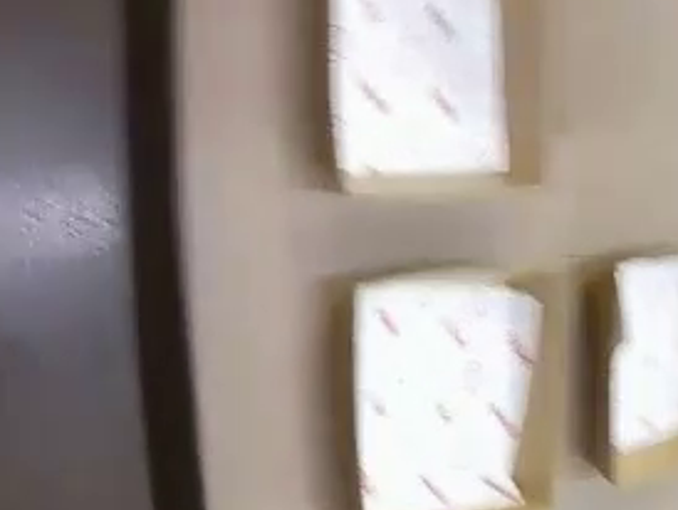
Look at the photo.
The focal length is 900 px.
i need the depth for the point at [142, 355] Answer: 15.7 in
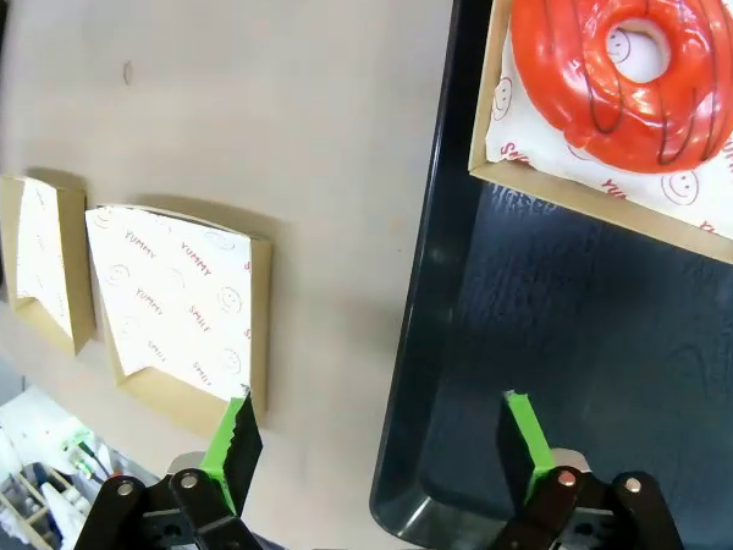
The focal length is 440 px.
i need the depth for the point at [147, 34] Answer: 9.4 in
